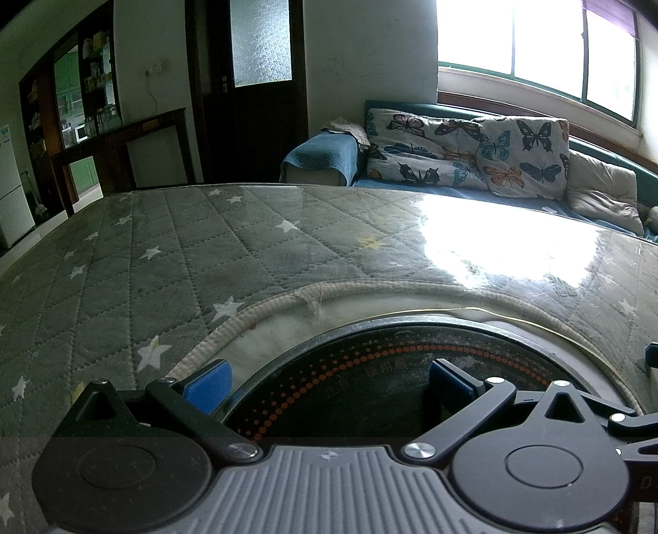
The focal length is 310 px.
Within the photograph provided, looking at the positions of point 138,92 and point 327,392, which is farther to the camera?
point 138,92

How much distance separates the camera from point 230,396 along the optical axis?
14.3 centimetres

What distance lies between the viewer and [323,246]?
0.25m

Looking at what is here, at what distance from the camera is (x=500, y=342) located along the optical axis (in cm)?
16.5

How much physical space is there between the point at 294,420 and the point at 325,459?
8.7 cm

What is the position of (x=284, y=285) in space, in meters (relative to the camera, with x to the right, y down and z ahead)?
(-0.032, -0.003, 0.208)

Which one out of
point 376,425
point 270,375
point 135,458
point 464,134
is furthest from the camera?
point 464,134

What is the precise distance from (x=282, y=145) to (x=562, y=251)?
1954 mm

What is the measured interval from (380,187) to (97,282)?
1135mm

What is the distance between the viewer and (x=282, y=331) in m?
0.18

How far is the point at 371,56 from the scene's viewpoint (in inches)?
52.30

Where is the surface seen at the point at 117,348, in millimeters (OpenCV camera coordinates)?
(-139, 39, 161)

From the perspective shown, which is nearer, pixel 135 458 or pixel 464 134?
pixel 135 458

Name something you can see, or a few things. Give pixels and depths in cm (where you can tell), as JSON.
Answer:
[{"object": "fridge", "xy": [12, 193]}, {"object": "dark door", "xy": [255, 82], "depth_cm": 179.3}, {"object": "quilted table cover", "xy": [173, 263], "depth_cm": 23.8}, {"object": "sofa", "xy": [535, 197], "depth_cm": 119.7}, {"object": "bright window", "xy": [535, 45]}, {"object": "round black cooktop", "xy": [370, 390], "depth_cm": 14.7}]

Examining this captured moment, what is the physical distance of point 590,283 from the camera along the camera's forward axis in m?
0.20

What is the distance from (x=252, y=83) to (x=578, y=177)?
2.17 meters

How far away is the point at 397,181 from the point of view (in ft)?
4.12

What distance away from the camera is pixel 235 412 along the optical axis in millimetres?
134
